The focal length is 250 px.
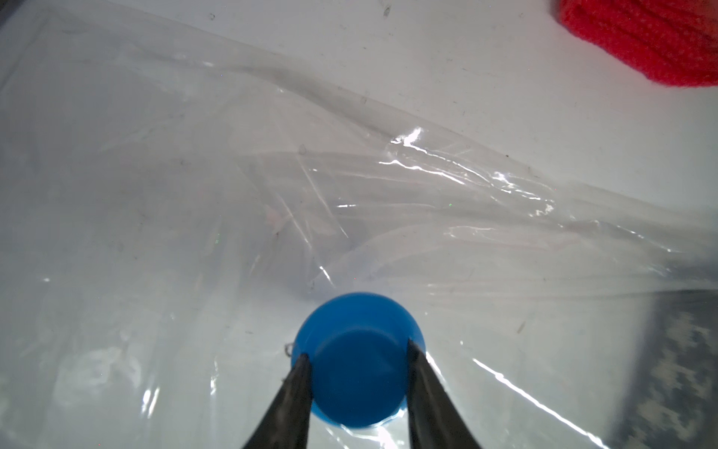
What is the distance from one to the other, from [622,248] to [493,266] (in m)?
0.091

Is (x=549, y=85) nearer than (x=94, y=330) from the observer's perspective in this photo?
No

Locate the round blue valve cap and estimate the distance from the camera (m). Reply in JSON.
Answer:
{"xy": [357, 330], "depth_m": 0.085}

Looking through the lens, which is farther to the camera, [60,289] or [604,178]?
[604,178]

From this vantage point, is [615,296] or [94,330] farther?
[615,296]

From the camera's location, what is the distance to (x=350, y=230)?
146 mm

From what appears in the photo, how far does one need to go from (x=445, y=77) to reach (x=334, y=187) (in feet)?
0.303

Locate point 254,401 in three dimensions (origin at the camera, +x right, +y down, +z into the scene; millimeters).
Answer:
(-57, 94, 140)

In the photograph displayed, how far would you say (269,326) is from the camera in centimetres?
14.1

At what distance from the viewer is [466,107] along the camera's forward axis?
154 mm

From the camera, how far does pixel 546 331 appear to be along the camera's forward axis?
158mm

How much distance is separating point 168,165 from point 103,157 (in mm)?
32

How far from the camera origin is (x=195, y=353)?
13.6cm

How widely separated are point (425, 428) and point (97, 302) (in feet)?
0.549

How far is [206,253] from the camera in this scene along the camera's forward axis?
0.138 meters

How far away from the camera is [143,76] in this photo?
0.442ft

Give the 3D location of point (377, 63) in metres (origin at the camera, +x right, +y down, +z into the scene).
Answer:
(0.012, -0.086, 0.148)

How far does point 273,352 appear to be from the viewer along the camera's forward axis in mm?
141
